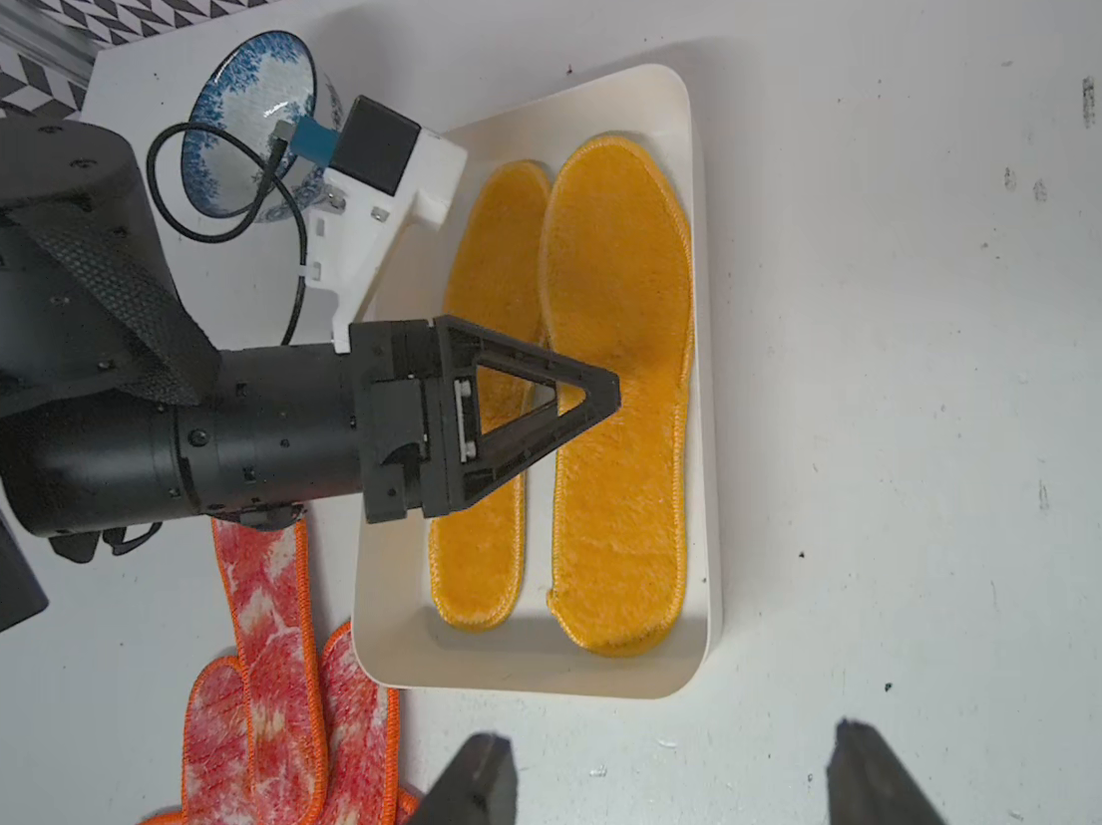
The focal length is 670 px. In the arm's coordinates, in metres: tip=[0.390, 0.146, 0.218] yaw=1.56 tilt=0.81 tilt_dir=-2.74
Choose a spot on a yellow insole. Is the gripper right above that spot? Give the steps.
Yellow insole: pixel (618, 272)
Spot straight below the gripper: (816, 629)
Offset right in the image ≈ -0.083 m
Offset up in the image ≈ 0.156 m
Image right, in the arm's axes = (cos(yaw), sin(yaw)) = (cos(1.56), sin(1.56)) = (0.011, 1.000)
Image up, in the arm's axes = (-sin(yaw), cos(yaw)) = (-1.000, 0.011)
Move = offset right × image right + offset up × image up = -0.083 × (0.011, 1.000) + 0.156 × (-1.000, 0.011) = (-0.157, -0.081) m
New position = tip + move = (0.390, 0.146) + (-0.157, -0.081) = (0.233, 0.065) m
Distance to move = √((-0.157)² + (-0.081)²) = 0.177 m
Lined up (within 0.02 m)? 0.177 ≥ 0.02, so no
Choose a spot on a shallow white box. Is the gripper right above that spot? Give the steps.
Shallow white box: pixel (412, 650)
Spot straight below the gripper: (816, 629)
Offset right in the image ≈ -0.194 m
Offset up in the image ≈ -0.016 m
Image right, in the arm's axes = (cos(yaw), sin(yaw)) = (cos(1.56), sin(1.56)) = (0.011, 1.000)
Image up, in the arm's axes = (-sin(yaw), cos(yaw)) = (-1.000, 0.011)
Move = offset right × image right + offset up × image up = -0.194 × (0.011, 1.000) + (-0.016) × (-1.000, 0.011) = (0.014, -0.194) m
New position = tip + move = (0.390, 0.146) + (0.014, -0.194) = (0.404, -0.048) m
Distance to move = √(0.014² + (-0.194)²) = 0.195 m
Lined up (within 0.02 m)? 0.195 ≥ 0.02, so no
